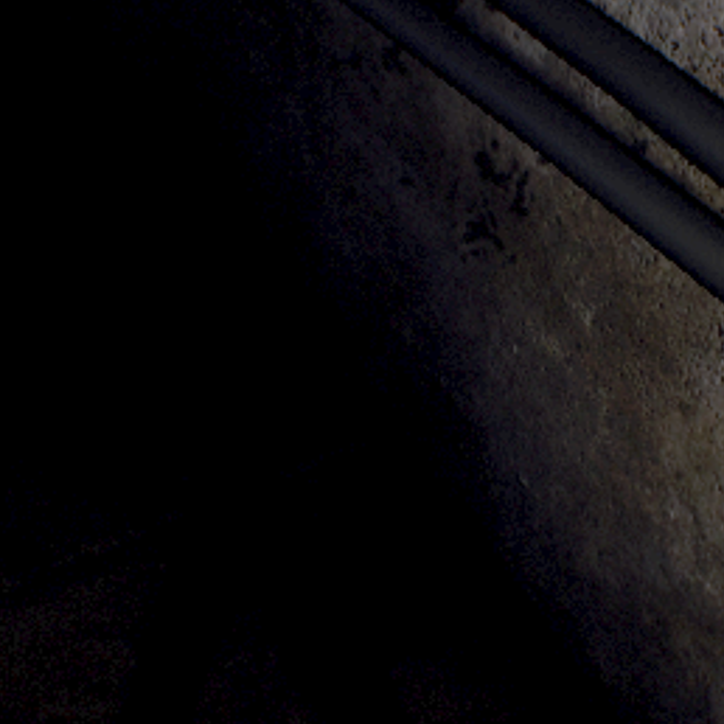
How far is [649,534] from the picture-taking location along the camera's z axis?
52.4 inches

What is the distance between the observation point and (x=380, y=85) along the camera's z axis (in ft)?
5.04

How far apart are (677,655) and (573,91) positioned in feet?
2.92

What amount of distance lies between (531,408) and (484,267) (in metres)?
0.25

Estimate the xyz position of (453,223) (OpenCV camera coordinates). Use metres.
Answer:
(0.17, -0.24, 1.54)

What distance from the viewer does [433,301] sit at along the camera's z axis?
170 centimetres

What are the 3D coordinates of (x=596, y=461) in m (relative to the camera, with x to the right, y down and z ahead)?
(0.38, 0.16, 1.39)

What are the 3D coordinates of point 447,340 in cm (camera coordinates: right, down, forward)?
(18, -4, 170)

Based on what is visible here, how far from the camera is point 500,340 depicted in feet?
5.01

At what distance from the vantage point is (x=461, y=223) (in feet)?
4.96

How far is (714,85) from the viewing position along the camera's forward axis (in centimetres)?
93

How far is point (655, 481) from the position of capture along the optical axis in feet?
4.18

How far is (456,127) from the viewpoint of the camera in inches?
56.1

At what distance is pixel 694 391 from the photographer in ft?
3.70
